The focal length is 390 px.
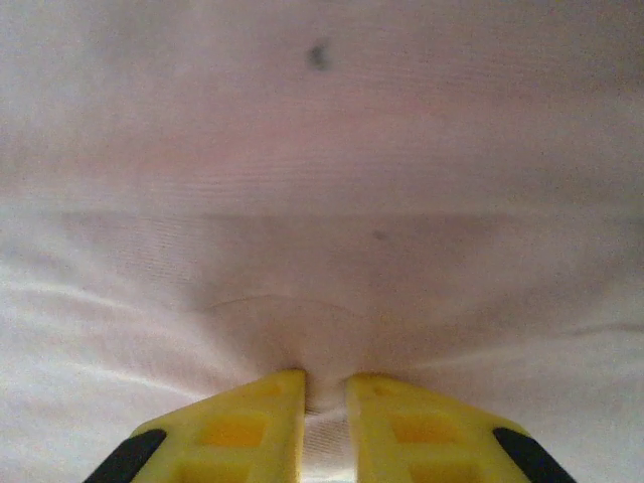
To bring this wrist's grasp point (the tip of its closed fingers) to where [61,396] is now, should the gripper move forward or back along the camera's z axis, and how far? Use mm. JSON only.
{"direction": "forward", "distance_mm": 26}

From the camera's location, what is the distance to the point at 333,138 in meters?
0.072

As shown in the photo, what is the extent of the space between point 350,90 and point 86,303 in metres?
0.085

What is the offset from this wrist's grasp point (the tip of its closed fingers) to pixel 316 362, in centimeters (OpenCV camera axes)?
(-0.3, -0.6, 0.0)

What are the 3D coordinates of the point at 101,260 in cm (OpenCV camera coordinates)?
(-5.4, 0.5, 9.3)

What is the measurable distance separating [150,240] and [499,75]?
0.254ft

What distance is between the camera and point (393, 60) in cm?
6.5

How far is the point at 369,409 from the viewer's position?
7.1 centimetres

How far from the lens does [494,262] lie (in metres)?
0.078

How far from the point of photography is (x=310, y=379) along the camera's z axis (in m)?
0.095

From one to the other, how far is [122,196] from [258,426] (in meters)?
0.055

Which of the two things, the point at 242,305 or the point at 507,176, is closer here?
the point at 507,176

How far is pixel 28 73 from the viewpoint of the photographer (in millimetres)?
75

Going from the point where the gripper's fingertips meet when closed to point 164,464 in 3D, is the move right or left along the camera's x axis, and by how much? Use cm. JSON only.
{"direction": "left", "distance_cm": 2.4}

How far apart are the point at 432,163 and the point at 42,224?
8.8 centimetres

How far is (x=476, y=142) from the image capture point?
6.9 centimetres

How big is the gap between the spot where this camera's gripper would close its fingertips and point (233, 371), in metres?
0.024

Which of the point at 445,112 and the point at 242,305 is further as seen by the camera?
the point at 242,305

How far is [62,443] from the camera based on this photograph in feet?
0.439

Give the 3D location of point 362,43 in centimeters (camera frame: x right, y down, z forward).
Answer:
(0.6, -3.2, 6.5)

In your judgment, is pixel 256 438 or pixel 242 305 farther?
pixel 242 305

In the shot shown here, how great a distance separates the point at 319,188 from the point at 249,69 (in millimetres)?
25

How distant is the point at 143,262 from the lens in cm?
9.1

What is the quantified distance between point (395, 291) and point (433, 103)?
37 mm

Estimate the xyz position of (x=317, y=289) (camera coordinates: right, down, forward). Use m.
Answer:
(-0.002, 0.011, 0.086)
